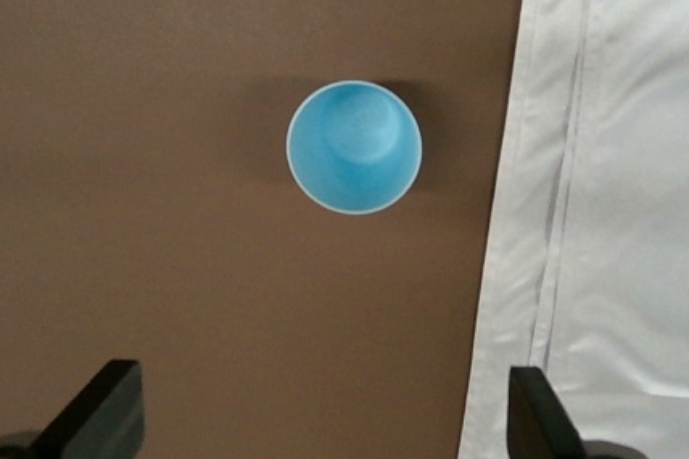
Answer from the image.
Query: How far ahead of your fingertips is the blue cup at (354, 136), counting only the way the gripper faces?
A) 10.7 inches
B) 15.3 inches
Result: A)
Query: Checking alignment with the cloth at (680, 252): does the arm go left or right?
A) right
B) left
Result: A)
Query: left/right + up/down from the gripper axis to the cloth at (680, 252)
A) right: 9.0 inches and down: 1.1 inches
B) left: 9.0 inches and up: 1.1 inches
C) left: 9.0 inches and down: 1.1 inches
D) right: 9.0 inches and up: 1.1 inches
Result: A)
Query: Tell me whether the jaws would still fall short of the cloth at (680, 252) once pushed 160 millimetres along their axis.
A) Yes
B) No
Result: A)
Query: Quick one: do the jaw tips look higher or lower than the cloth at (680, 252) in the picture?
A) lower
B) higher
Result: A)
